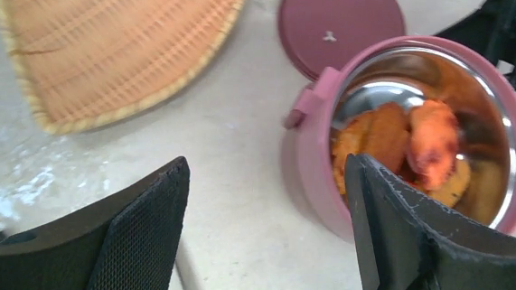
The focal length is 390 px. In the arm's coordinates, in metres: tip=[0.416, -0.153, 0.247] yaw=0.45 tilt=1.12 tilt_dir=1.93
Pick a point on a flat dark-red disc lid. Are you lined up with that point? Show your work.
Flat dark-red disc lid: pixel (340, 21)
Spot straight below the gripper: (236, 183)
Gap right in the picture ≈ 0.100 m
Gap up in the picture ≈ 0.168 m
Picture right, in the arm's axes = (cos(yaw), sin(yaw)) = (cos(0.45), sin(0.45)) = (0.900, 0.435)
Picture up, in the arm's axes = (-sin(yaw), cos(yaw)) = (-0.435, 0.900)
Move = gap right * picture right + gap up * picture up = 0.100 * (0.900, 0.435) + 0.168 * (-0.435, 0.900) = (0.017, 0.195) m
Goal = tip + move = (0.416, -0.153) + (0.017, 0.195) = (0.433, 0.042) m
Length of the move = sqrt(0.017^2 + 0.195^2) = 0.196 m
Lined up (within 0.02 m)? 0.196 >= 0.02, so no
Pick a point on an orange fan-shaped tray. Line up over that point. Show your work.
Orange fan-shaped tray: pixel (105, 12)
Spot straight below the gripper: (236, 183)
Gap right in the picture ≈ -0.131 m
Gap up in the picture ≈ 0.153 m
Picture right, in the arm's axes = (cos(yaw), sin(yaw)) = (cos(0.45), sin(0.45)) = (0.900, 0.435)
Picture up, in the arm's axes = (-sin(yaw), cos(yaw)) = (-0.435, 0.900)
Move = gap right * picture right + gap up * picture up = -0.131 * (0.900, 0.435) + 0.153 * (-0.435, 0.900) = (-0.184, 0.081) m
Goal = tip + move = (0.416, -0.153) + (-0.184, 0.081) = (0.232, -0.072) m
Length of the move = sqrt((-0.184)^2 + 0.081^2) = 0.201 m
Already lined up (within 0.02 m)? 0.201 >= 0.02, so no
